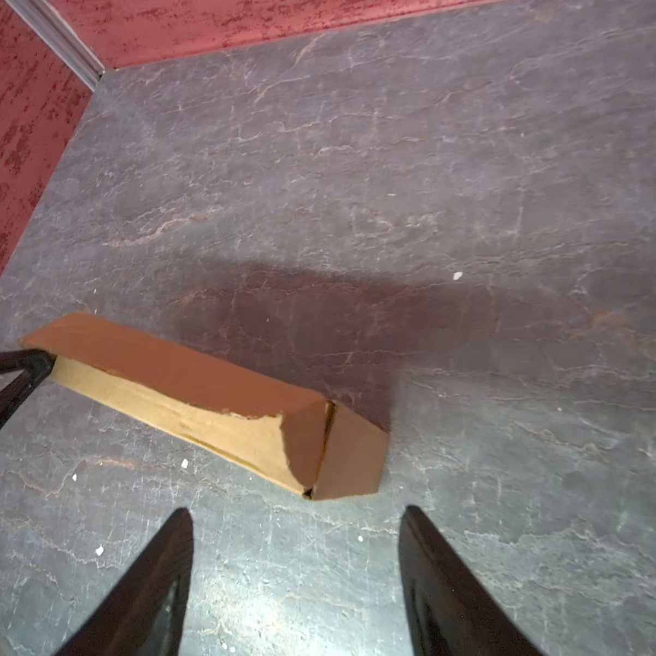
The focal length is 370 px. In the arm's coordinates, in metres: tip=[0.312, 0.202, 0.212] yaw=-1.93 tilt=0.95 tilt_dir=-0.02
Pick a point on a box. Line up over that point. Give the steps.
Box: at (269, 425)
Spot straight below the gripper: (407, 502)
Error right in the image: about -0.028 m
Error up in the image: about 0.032 m
Image right, in the arm's axes = (cos(yaw), sin(yaw)) = (cos(-1.93), sin(-1.93)) = (-0.352, -0.936)
Image up, in the arm's axes = (-sin(yaw), cos(yaw)) = (0.936, -0.352)
Move = error right * image right + error up * image up = -0.028 * (-0.352, -0.936) + 0.032 * (0.936, -0.352) = (0.040, 0.015) m
Target = tip + move = (0.312, 0.202) + (0.040, 0.015) = (0.352, 0.217) m
Distance to move = sqrt(0.040^2 + 0.015^2) = 0.043 m
Lined up to begin with (within 0.02 m)? 0.043 >= 0.02, so no
